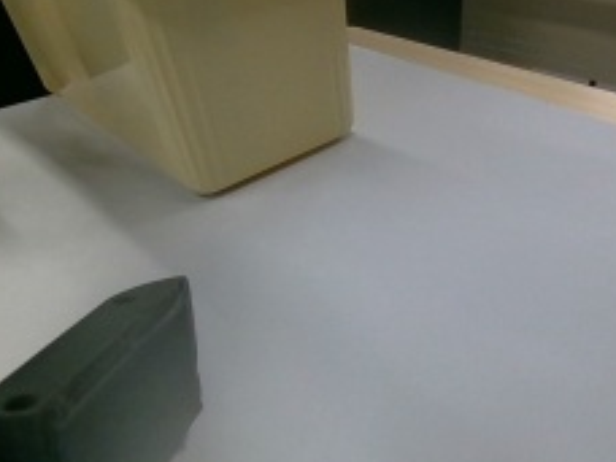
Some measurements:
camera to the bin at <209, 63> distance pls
359 millimeters.
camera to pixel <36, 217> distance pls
419 millimeters.
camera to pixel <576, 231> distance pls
312 millimeters.
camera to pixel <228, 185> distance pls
404 millimeters.
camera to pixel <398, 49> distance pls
679 millimeters.
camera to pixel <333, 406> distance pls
241 millimeters.
